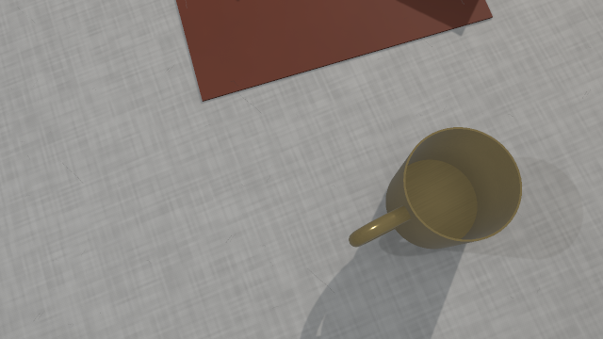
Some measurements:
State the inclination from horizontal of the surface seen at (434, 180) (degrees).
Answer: ~0°.
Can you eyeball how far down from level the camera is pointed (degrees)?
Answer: ~76°.
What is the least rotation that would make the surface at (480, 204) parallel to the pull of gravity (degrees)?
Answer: ~2°.
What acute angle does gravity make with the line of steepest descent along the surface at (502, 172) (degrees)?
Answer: ~0°.
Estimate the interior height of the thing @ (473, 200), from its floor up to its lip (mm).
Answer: ~73 mm.
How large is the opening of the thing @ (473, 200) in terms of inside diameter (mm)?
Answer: ~68 mm.
